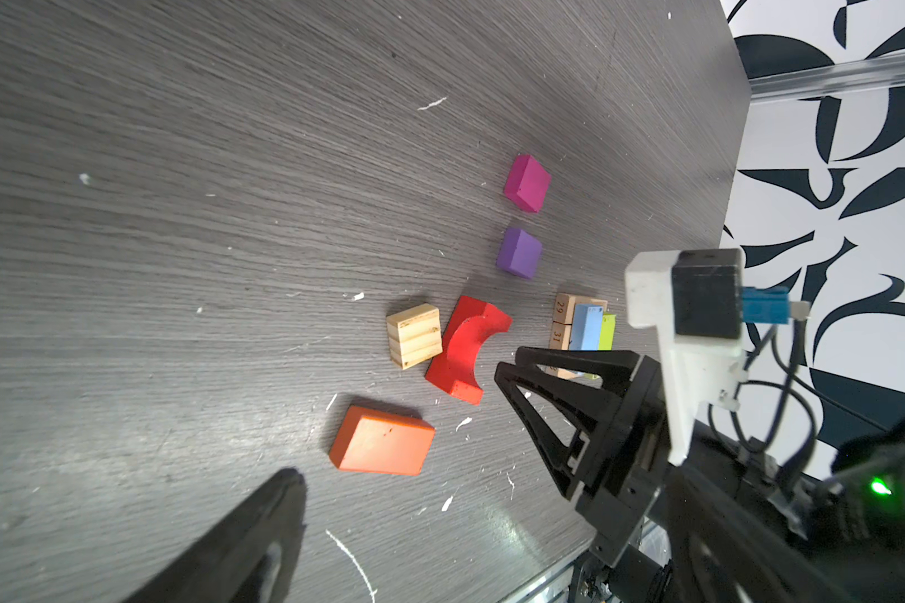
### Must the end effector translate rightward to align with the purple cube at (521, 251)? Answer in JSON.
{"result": true}

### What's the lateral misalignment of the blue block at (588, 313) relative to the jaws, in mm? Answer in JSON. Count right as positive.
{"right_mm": 102}

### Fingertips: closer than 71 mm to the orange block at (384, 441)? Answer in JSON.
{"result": false}

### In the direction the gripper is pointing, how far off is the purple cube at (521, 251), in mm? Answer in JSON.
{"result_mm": 201}

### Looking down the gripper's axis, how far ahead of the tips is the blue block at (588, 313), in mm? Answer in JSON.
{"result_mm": 228}

